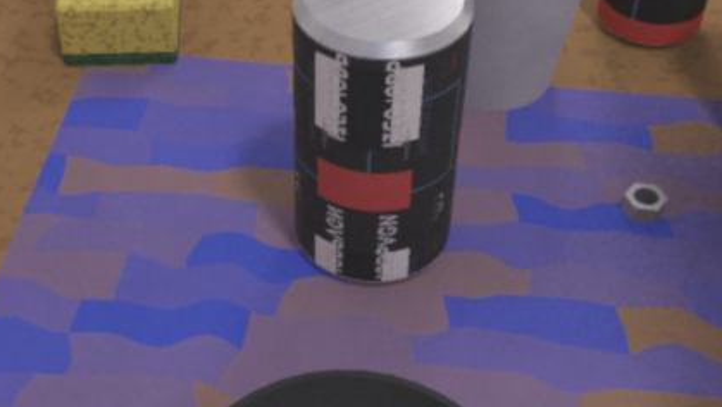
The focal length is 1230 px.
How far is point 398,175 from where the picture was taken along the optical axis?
1.526 ft

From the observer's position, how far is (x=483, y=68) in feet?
1.876

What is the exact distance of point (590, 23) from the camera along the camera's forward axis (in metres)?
0.648

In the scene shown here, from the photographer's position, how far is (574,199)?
551mm
